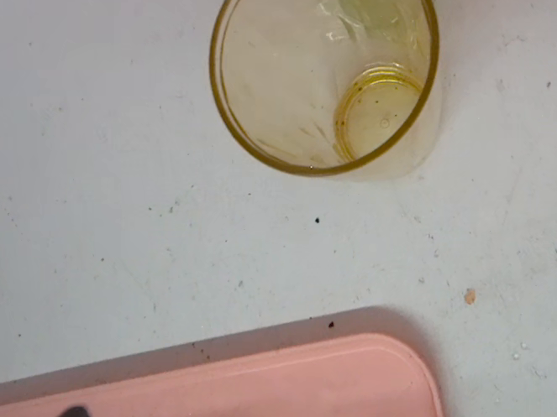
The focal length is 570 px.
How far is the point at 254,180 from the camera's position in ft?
1.162

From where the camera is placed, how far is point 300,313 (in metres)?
0.338

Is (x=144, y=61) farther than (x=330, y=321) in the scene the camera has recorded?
Yes

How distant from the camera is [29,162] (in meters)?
0.415

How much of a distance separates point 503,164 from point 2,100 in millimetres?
347

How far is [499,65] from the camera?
0.302 meters

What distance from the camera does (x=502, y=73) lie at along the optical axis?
0.990ft

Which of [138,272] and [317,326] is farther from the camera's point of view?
[138,272]

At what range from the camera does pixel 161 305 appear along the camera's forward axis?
372 mm

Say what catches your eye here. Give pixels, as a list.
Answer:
- yellow glass (324, 58)

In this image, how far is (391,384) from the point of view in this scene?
1.030 ft

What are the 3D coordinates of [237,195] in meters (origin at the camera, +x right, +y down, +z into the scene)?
(-0.023, -0.010, 0.358)

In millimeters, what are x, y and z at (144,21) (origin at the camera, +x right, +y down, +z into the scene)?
(-90, -121, 392)

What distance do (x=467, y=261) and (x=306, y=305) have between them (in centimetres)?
9.5

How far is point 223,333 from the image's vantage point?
0.355m

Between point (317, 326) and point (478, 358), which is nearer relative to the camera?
point (478, 358)

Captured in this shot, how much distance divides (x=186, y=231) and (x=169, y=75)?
0.097 m

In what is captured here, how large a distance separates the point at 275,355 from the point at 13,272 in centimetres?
19.4
